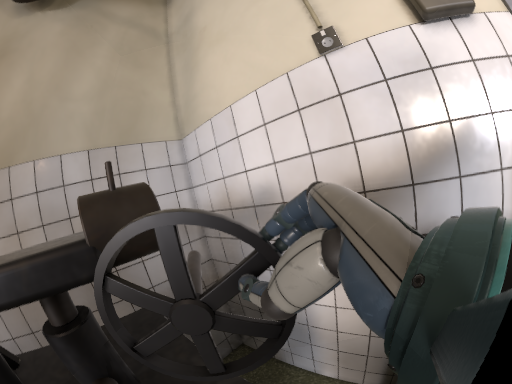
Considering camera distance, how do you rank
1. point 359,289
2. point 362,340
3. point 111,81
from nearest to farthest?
point 359,289 < point 362,340 < point 111,81

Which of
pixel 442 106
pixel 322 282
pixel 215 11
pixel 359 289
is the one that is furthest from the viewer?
pixel 215 11

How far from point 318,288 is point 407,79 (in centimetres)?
59.4

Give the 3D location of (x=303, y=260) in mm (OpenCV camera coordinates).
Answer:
(20, 29, 79)

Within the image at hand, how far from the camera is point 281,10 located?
21.39 inches

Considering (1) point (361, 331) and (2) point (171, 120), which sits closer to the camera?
(1) point (361, 331)

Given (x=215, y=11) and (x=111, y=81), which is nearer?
(x=215, y=11)

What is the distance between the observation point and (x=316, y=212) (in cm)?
10.2

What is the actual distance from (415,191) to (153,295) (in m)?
0.608

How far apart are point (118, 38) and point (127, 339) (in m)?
1.510

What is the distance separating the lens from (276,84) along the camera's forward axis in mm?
643

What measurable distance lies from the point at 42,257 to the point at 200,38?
3.886 ft

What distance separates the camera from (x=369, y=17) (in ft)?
1.223

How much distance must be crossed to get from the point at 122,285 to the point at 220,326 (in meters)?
0.099

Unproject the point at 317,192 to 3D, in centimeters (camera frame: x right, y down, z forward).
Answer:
(3.5, 0.0, 11.1)

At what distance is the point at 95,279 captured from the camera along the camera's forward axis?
130 mm

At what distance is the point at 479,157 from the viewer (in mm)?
278

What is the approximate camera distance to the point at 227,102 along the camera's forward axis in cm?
82.2

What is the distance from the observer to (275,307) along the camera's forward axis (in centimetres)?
9.1

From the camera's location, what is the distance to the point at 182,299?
15.0cm

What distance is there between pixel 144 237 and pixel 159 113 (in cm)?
102.9

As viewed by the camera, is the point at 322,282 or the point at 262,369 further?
the point at 262,369

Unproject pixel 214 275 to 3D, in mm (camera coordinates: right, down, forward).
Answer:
(-259, 522, 1160)
